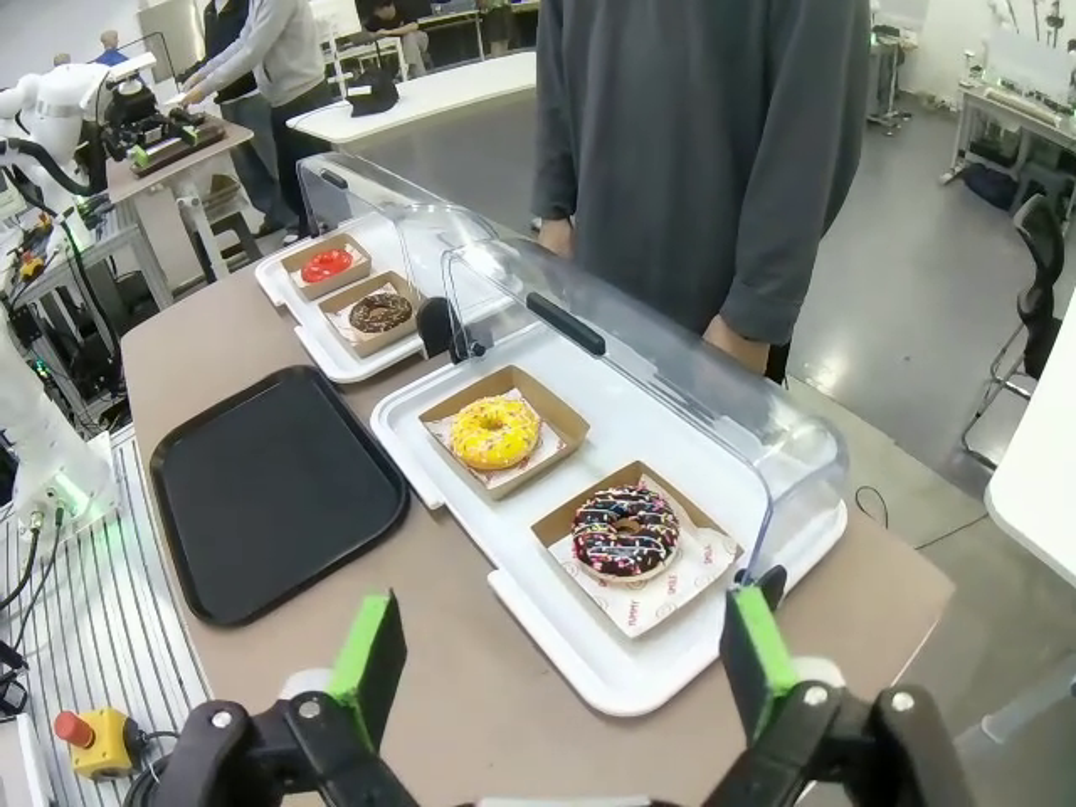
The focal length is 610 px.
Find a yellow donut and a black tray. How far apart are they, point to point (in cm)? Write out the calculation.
Yellow donut: pixel (496, 434), depth ≈ 60.9 cm
Black tray: pixel (269, 488), depth ≈ 63.8 cm
Offset across the image ≈ 27.0 cm
Depth offset = 63.8 - 60.9 = 2.9 cm
Total distance = √(offset across the image² + depth offset²) = √(27.0² + 2.9²) = 27.2 cm
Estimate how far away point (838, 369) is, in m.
1.913
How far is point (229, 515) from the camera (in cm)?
61.5
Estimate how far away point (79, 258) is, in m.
1.409
